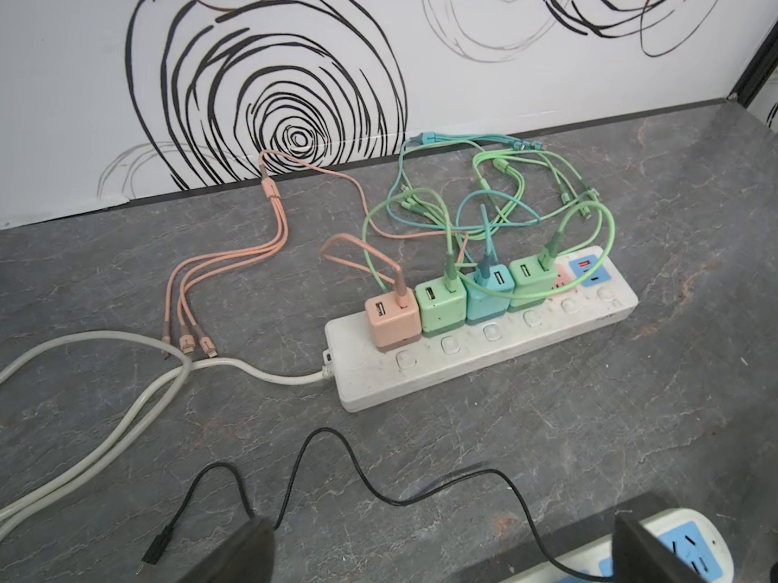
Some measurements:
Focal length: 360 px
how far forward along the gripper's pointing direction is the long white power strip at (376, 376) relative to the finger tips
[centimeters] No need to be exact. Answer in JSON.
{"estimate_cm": 20}
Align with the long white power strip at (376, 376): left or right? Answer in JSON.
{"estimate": "left"}
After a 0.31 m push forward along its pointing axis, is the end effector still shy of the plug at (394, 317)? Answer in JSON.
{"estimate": false}
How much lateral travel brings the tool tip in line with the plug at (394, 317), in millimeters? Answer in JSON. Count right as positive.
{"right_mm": -35}
